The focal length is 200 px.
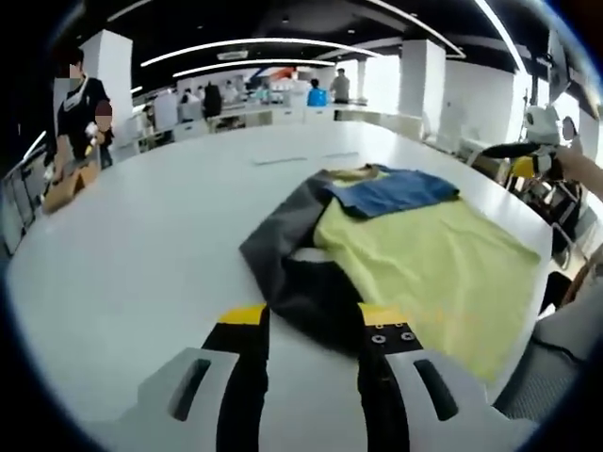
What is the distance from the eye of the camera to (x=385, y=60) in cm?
375.3

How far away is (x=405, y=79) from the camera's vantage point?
3041 millimetres

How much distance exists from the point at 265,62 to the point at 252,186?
21.810 feet

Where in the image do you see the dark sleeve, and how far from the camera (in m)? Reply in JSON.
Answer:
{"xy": [292, 268], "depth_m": 0.184}

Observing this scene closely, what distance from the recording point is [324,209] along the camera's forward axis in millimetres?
267

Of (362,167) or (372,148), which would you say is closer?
(362,167)

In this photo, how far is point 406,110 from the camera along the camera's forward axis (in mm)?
3382

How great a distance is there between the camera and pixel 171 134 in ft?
6.053

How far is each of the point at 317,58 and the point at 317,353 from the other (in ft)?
24.347

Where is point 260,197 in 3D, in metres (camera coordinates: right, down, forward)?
(-0.084, -0.043, 0.329)

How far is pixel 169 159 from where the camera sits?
0.557 metres

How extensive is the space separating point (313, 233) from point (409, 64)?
180.62 inches

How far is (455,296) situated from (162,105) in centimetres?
261.4

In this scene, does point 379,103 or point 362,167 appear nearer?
point 362,167

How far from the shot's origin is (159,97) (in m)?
1.394

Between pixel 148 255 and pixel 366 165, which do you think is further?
pixel 366 165

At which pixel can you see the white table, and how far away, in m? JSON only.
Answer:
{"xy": [141, 235], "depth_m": 0.242}

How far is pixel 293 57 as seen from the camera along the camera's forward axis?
16.040 ft

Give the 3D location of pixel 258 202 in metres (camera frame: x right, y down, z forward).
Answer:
(-0.083, -0.032, 0.314)
